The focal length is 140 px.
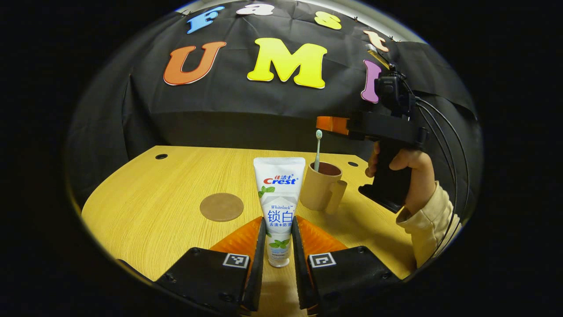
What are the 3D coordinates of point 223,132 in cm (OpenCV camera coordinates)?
(-23.3, -13.5, 54.3)

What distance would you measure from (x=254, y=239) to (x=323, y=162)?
24.4 cm

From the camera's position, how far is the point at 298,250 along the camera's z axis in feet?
0.262

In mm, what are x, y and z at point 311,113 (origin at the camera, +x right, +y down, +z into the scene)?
(145, -244, 592)

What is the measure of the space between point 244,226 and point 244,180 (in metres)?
0.255

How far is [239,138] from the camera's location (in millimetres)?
573

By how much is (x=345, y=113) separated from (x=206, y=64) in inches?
27.69

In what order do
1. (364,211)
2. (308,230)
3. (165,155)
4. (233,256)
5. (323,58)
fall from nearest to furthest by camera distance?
1. (233,256)
2. (308,230)
3. (364,211)
4. (165,155)
5. (323,58)

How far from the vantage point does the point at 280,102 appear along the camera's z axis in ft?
1.794

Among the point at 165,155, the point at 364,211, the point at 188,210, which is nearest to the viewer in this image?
the point at 188,210

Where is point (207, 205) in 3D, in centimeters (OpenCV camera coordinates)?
(-14.6, 10.2, 24.5)

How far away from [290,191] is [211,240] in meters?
0.173

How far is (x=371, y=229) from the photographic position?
0.731 feet

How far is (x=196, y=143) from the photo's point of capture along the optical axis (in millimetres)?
536

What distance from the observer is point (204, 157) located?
1.496 ft

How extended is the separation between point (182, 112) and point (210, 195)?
1.441ft

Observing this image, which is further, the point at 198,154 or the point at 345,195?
the point at 198,154

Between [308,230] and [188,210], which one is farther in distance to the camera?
[188,210]

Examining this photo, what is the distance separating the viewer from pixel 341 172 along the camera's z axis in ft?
0.835

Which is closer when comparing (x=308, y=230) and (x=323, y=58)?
(x=308, y=230)

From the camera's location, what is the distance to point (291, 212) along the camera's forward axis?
0.121 meters

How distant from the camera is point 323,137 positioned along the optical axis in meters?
0.649

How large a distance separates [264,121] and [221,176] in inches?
12.74
